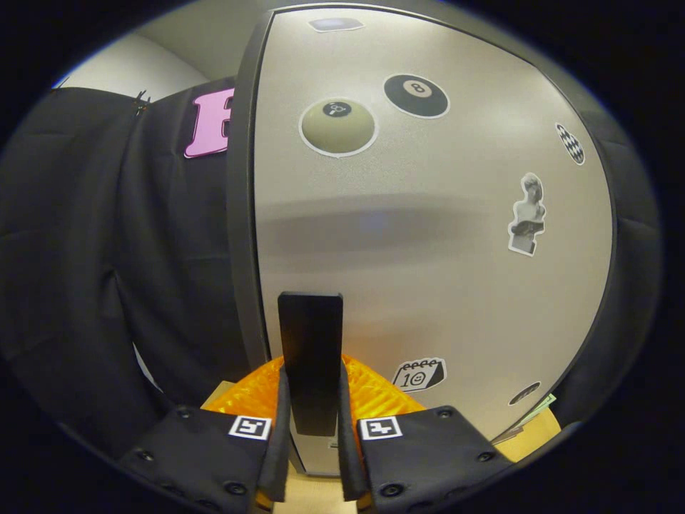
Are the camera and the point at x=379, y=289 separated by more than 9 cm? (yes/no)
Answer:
Yes.
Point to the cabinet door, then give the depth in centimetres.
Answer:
x=428, y=235, 12.3 cm
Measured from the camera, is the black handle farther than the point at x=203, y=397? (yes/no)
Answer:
No.
